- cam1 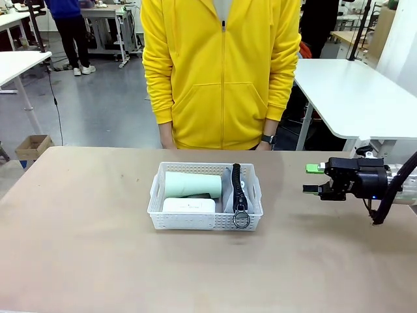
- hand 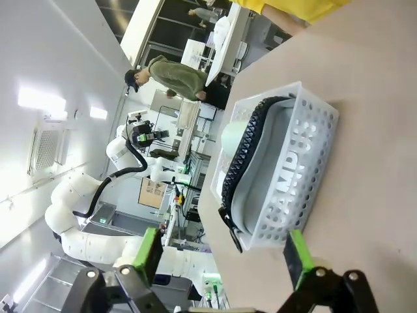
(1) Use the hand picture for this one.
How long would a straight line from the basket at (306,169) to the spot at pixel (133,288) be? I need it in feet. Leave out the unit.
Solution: 0.8
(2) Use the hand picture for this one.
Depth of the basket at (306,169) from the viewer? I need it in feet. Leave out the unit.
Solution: 0.9
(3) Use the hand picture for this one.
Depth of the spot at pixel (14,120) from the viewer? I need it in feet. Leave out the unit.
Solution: 8.0
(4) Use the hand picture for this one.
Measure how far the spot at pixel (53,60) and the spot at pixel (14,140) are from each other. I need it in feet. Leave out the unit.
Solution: 4.6
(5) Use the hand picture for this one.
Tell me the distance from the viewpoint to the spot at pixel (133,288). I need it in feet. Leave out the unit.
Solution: 0.3
